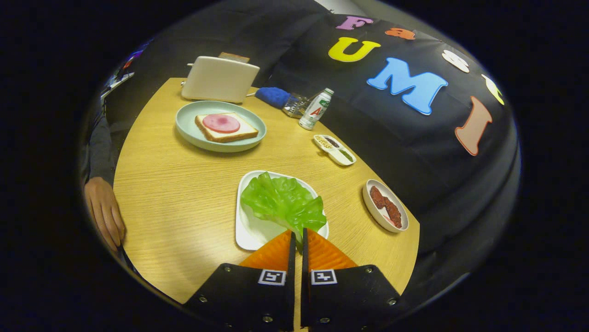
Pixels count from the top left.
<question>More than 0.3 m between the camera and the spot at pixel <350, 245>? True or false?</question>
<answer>false</answer>
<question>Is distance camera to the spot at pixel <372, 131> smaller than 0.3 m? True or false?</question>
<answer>false</answer>
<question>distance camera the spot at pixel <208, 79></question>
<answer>0.296 m</answer>
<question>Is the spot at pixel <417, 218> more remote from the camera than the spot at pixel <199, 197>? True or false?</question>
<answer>true</answer>
